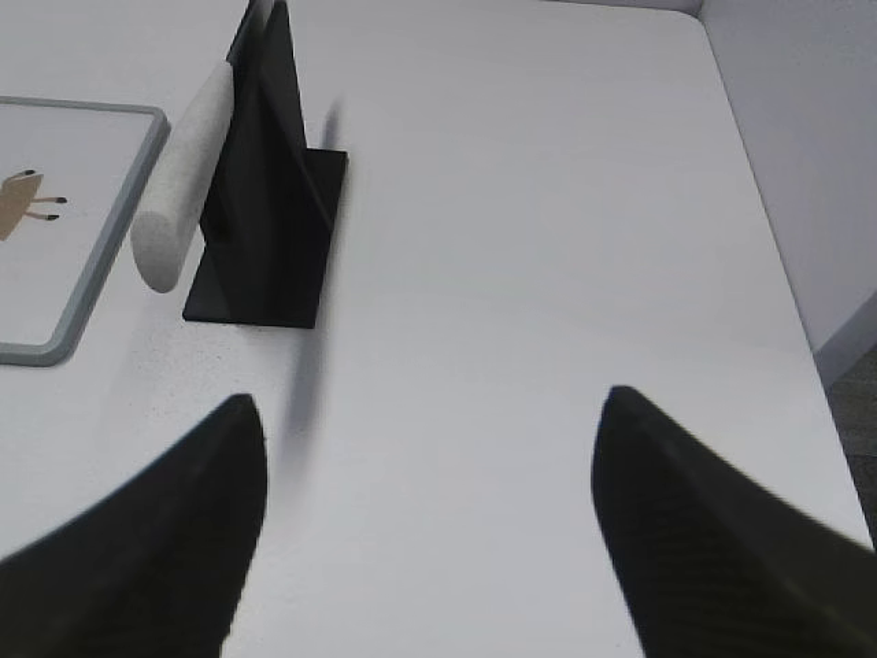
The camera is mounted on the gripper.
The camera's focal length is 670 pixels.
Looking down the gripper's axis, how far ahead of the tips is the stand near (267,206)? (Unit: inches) Around 11.1 in.
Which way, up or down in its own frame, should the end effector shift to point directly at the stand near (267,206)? Down.
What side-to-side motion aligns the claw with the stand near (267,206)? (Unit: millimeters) 91 mm left.
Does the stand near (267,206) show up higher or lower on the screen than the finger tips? Higher.
